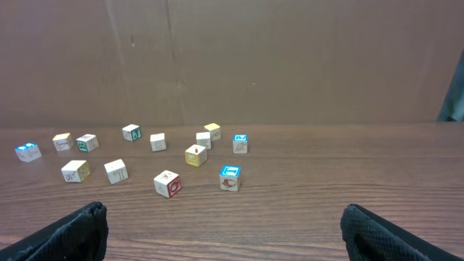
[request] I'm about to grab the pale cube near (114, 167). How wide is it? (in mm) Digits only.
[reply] 32
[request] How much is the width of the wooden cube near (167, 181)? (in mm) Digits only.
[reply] 44
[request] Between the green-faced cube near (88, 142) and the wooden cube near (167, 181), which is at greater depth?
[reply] green-faced cube
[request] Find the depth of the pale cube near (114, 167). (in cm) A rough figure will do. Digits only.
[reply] 42
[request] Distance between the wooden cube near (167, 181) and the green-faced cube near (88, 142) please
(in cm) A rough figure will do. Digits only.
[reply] 28
